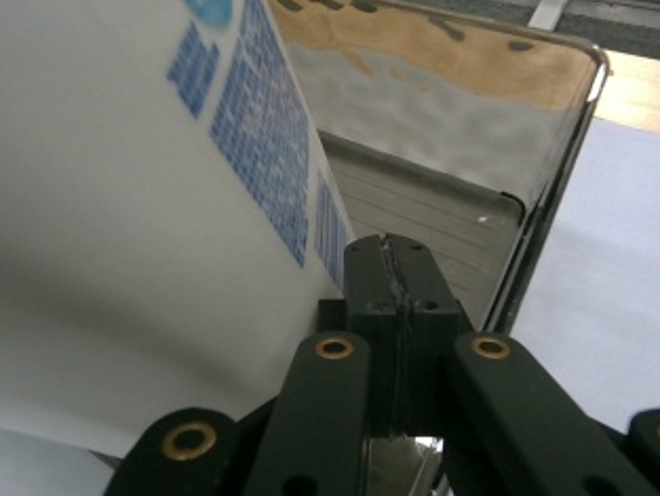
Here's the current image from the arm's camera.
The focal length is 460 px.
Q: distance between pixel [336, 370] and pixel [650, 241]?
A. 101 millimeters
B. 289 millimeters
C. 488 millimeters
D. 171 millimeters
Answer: D. 171 millimeters
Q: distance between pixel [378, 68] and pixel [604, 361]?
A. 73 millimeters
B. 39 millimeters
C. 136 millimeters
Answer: C. 136 millimeters
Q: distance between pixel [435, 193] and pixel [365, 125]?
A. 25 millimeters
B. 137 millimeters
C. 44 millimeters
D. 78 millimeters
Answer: C. 44 millimeters
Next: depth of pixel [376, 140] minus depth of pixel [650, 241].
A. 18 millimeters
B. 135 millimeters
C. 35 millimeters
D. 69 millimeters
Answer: C. 35 millimeters
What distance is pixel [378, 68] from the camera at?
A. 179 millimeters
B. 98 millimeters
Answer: A. 179 millimeters
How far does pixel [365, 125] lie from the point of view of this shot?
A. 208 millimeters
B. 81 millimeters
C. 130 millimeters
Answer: A. 208 millimeters
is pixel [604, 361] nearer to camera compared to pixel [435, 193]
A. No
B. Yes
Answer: B. Yes
